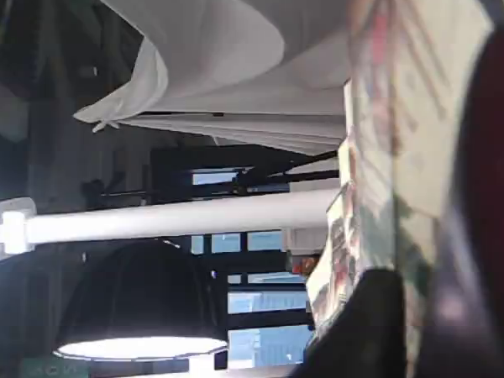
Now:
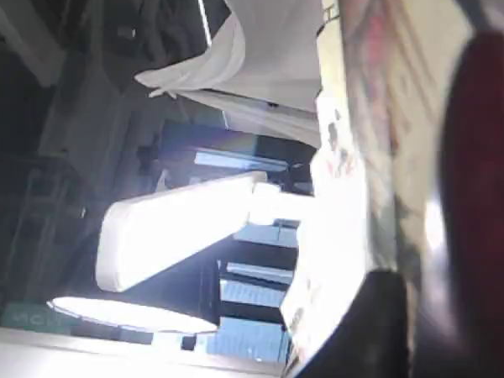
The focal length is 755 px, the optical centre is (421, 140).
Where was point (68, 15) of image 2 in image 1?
[21, 66]
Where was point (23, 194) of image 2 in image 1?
hidden
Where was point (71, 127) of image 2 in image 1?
[49, 175]
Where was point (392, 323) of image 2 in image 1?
on the gripper
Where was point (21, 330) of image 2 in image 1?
out of view
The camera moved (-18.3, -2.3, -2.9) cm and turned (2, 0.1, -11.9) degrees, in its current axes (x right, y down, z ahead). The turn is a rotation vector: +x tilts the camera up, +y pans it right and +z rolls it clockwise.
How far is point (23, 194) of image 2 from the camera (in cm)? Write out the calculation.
Same point in image 1: hidden, so can't triangulate
Depth ~ 549.9 cm
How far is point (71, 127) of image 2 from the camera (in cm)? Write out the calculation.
Same point in image 1: (49, 175)
Lens distortion: small
With the camera's turn undone = (49, 175) rotated by (-2, -0.1, 11.9) degrees = (45, 124)
Parallax in x = 45 - 71 = -26 px
Pixels from centre = 45 - 421 = -376 px
Depth = (focal length * move right - pixels from centre * move ahead) / parallax = (755 * (-18.3) - (-376) * (-2.9)) / (-26) = (-13816.5 - 1090.4) / (-26) = -14906.9 / (-26) = 573.3 cm
